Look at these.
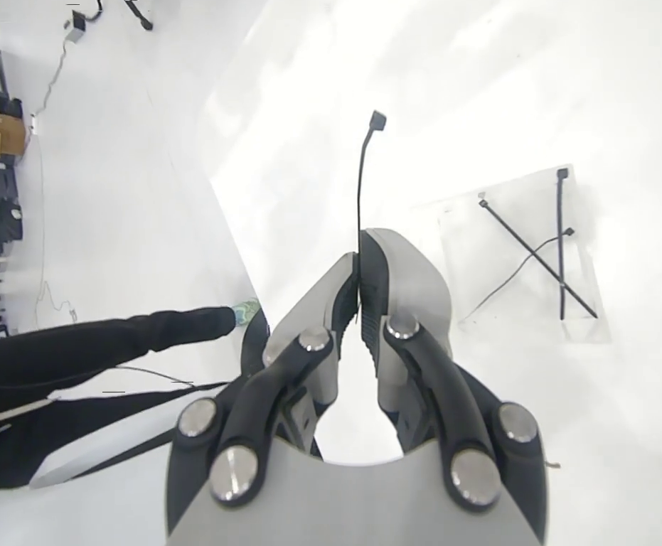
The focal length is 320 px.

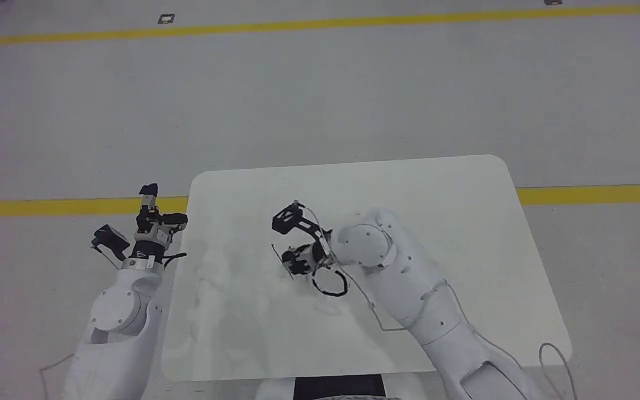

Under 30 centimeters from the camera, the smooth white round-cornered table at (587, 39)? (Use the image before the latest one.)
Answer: yep
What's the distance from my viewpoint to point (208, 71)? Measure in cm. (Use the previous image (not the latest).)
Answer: 151.8 centimeters
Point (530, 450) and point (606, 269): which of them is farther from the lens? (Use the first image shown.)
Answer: point (606, 269)
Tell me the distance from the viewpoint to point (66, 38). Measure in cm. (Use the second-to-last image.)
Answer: 247.9 centimeters
